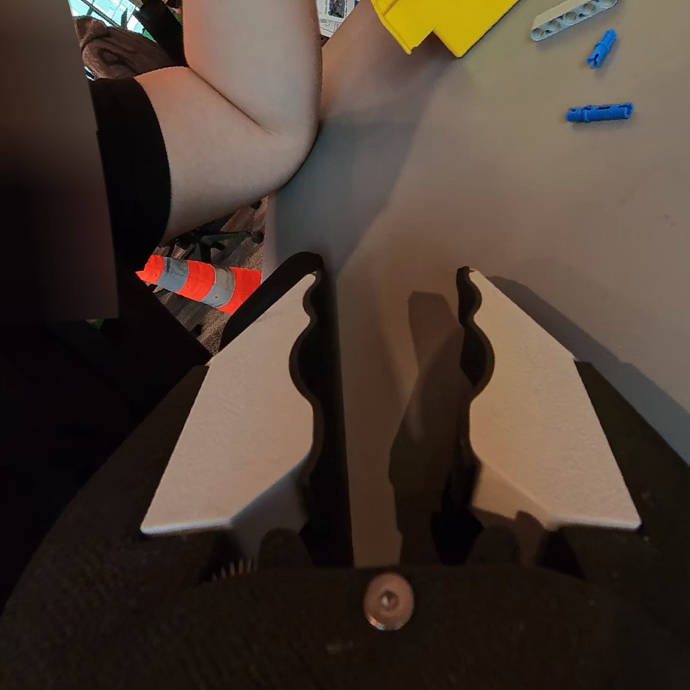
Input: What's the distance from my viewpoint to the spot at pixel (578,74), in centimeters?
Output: 15.8
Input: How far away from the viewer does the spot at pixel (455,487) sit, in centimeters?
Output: 14.1
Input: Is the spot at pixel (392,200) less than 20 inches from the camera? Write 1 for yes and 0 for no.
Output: 1
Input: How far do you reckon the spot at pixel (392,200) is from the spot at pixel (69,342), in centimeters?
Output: 18.9
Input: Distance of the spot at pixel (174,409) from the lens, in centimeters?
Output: 8.8
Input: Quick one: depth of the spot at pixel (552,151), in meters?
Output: 0.155
